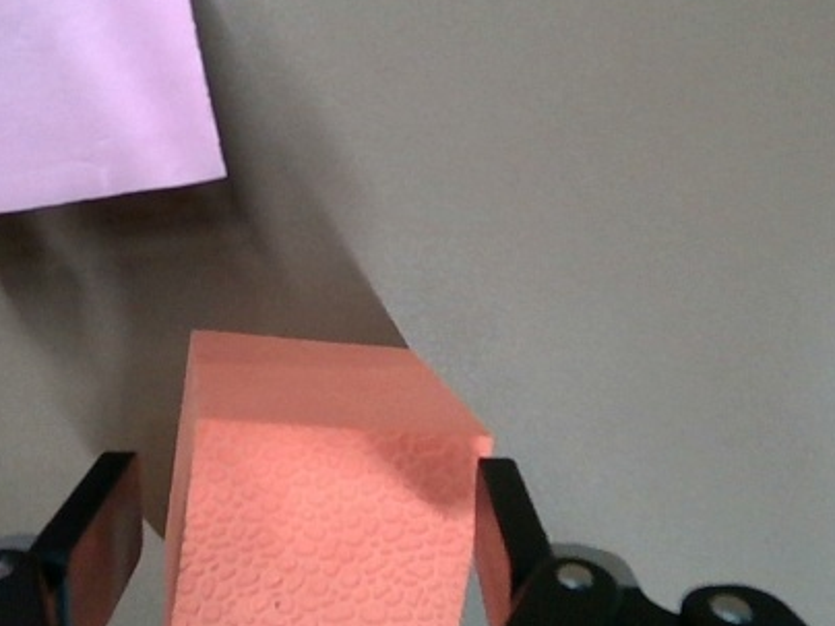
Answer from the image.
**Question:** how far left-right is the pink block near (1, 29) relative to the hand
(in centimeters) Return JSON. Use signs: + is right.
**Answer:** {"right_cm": -4.9}

